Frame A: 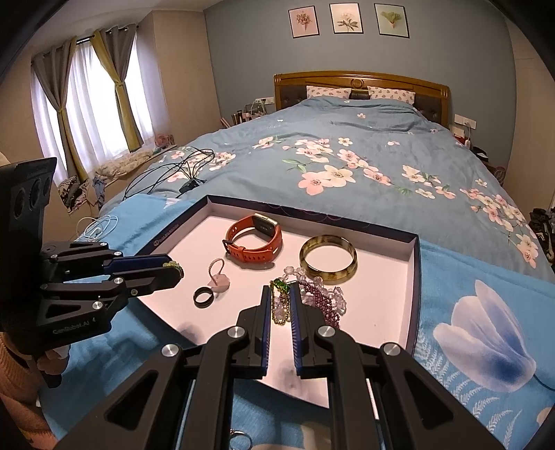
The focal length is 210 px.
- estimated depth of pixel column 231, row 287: 21.4 cm
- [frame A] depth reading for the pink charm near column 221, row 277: 21.2 cm
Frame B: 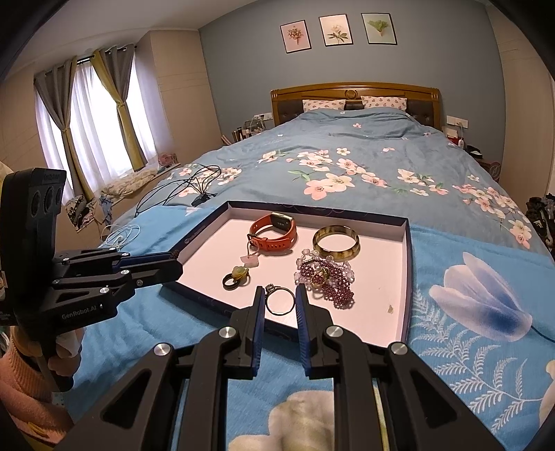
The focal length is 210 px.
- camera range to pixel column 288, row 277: 24.6 cm
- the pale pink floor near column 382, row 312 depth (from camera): 18.4 cm
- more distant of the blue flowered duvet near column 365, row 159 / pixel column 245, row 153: Pixel column 245, row 153
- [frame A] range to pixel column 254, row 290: 20.8 cm
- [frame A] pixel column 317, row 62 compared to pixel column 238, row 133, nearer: Pixel column 238, row 133
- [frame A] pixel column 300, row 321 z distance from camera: 8.9 cm
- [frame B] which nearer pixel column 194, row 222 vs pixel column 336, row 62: Pixel column 194, row 222
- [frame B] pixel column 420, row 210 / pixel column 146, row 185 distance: 237.7 cm
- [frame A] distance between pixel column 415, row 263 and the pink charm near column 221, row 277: 19.9 cm
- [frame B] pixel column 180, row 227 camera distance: 38.5 cm
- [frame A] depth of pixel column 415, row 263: 17.9 cm
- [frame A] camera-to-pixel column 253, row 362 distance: 6.9 cm
